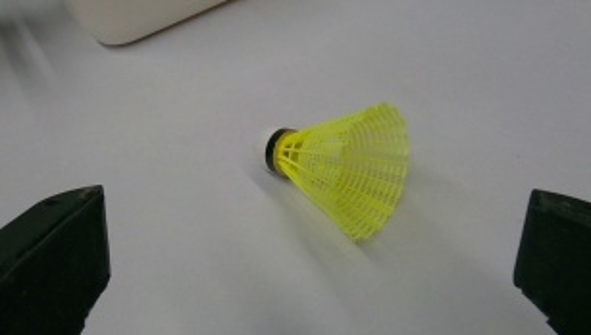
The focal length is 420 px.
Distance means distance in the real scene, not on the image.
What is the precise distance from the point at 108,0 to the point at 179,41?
2.50 inches

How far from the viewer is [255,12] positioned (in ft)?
1.239

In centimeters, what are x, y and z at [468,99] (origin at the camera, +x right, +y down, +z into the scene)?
(10.9, -4.3, 27.0)

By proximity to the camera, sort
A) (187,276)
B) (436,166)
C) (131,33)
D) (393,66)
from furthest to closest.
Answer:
1. (131,33)
2. (393,66)
3. (436,166)
4. (187,276)

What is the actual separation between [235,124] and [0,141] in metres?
0.174

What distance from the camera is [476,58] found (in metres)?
0.299

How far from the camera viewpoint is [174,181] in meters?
0.246

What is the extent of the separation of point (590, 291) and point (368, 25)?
0.303 m

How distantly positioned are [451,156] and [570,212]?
0.171 metres

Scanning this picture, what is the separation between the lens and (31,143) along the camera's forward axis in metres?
0.284

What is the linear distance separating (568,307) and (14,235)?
0.318 feet

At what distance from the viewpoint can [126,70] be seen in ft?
1.100

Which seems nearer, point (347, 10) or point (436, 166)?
point (436, 166)

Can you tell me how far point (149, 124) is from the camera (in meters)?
0.285

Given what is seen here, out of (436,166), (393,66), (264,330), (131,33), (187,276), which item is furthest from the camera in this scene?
(131,33)

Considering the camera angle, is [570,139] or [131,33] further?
[131,33]

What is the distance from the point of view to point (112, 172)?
25.6 cm

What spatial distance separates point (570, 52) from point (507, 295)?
0.196 m

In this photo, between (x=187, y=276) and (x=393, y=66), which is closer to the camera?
(x=187, y=276)

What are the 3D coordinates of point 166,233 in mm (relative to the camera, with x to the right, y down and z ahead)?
(-70, 36, 221)

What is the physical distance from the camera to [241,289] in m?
0.195

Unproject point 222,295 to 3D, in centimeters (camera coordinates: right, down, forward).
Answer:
(-3.4, 6.0, 19.4)

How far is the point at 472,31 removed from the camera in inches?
12.68
